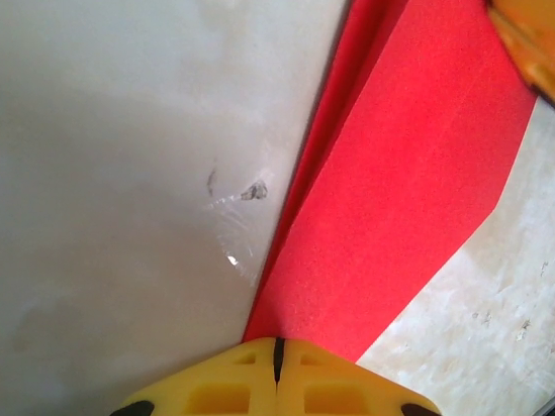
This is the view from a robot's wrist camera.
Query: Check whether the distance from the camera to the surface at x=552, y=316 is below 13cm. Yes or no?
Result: no
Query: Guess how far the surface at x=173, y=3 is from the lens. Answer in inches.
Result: About 2.2in from the camera.
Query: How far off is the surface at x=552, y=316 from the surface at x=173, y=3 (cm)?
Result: It comes to 29.3cm.
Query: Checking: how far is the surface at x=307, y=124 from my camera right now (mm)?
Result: Close to 79mm.
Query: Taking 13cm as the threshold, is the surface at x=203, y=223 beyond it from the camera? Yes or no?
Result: no
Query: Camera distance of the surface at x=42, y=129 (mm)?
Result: Somewhere near 52mm.
